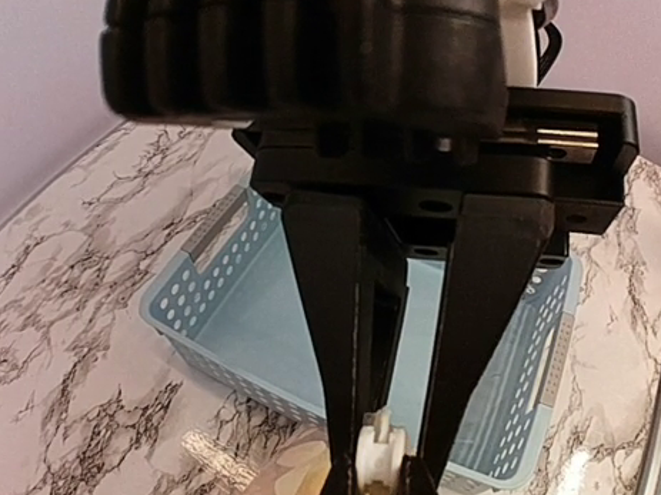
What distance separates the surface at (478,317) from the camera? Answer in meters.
about 0.101 meters

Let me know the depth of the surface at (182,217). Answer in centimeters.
about 50.2 centimeters

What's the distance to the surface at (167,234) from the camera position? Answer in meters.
about 0.487 meters

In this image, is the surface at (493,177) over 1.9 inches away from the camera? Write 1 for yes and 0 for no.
1

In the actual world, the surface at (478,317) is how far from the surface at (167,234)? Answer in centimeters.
about 43.7 centimeters

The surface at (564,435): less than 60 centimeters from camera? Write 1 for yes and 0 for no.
1

